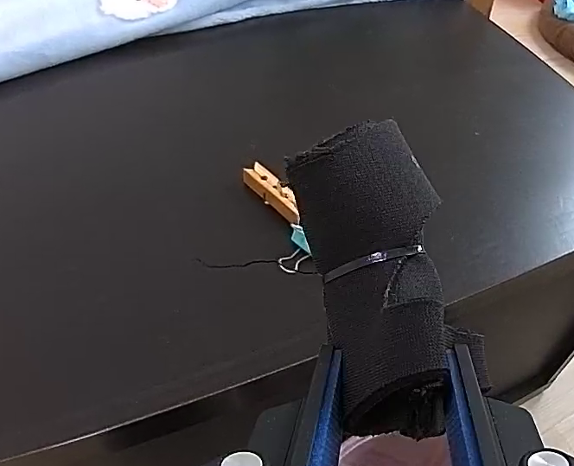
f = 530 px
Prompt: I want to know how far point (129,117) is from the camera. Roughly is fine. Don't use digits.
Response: Four hundred twenty-four millimetres

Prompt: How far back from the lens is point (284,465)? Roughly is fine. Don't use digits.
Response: Eighty-two millimetres

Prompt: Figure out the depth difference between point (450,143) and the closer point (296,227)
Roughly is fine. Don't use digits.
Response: Sixty millimetres

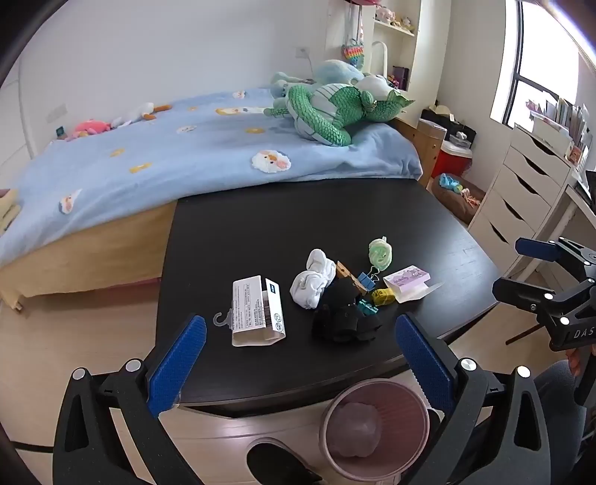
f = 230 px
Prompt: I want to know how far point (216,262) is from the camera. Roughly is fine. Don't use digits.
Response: Three hundred eleven millimetres

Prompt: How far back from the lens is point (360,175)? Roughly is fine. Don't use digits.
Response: Five hundred ten millimetres

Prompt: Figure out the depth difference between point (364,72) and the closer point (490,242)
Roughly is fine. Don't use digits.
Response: Two hundred fourteen millimetres

